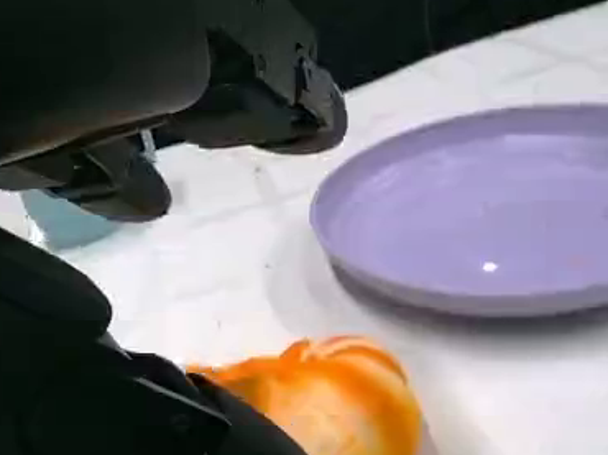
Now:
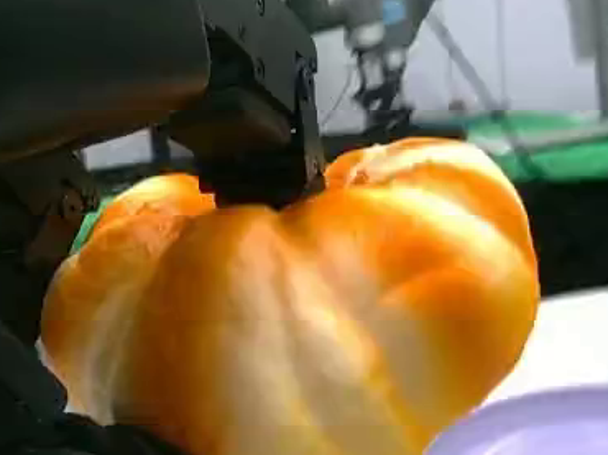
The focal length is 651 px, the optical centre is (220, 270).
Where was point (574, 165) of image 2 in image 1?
out of view
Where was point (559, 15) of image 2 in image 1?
out of view
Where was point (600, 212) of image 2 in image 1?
out of view
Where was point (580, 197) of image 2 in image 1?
out of view
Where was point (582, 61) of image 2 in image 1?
out of view
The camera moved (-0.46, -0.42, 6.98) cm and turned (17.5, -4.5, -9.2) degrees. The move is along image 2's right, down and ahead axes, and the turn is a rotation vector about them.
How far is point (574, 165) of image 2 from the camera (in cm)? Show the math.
Same point in image 1: out of view, so can't triangulate
Estimated depth ≈ 81.8 cm
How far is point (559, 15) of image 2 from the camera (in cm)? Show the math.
Same point in image 1: out of view, so can't triangulate
Estimated depth ≈ 159.7 cm
